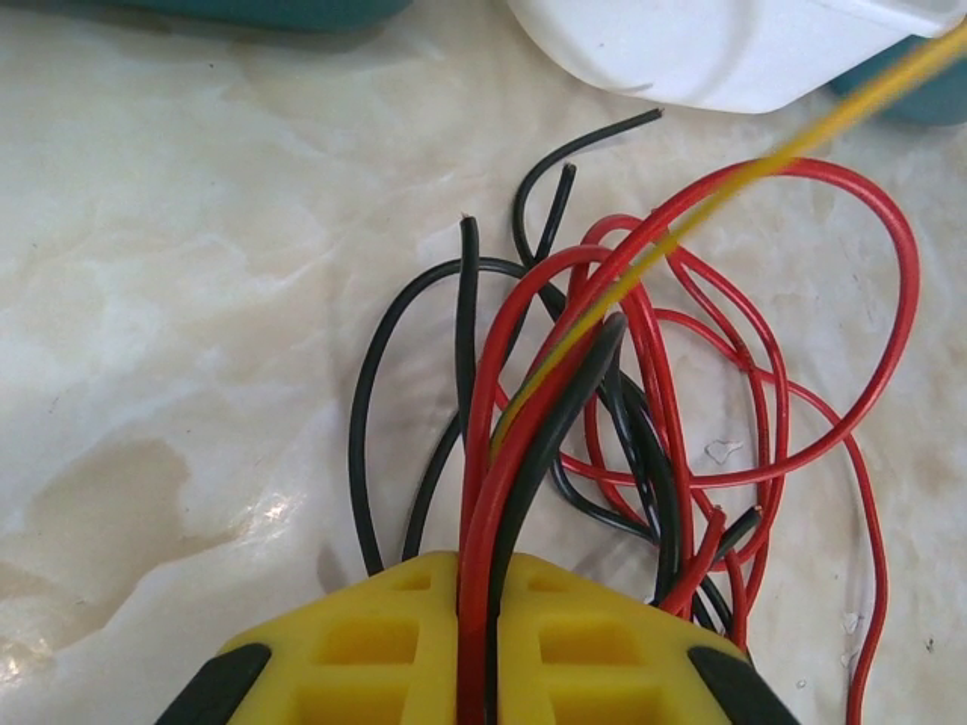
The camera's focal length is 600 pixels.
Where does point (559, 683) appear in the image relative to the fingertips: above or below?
Below.
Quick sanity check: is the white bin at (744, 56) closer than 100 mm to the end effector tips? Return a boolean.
False
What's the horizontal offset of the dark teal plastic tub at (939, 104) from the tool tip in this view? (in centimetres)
21 cm to the right.
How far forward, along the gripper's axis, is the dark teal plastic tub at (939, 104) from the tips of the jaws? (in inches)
9 in.
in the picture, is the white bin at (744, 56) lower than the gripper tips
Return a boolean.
False.
